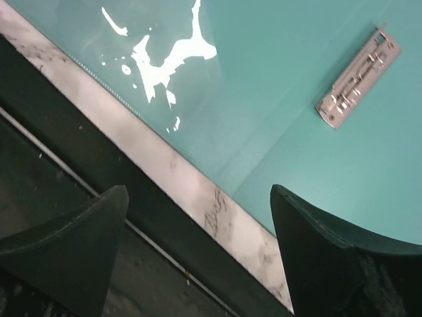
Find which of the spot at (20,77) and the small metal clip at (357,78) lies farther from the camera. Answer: I think the small metal clip at (357,78).
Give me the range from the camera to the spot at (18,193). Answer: Looks like 7.5 in.
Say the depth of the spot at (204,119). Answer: Roughly 8.6 in from the viewpoint.
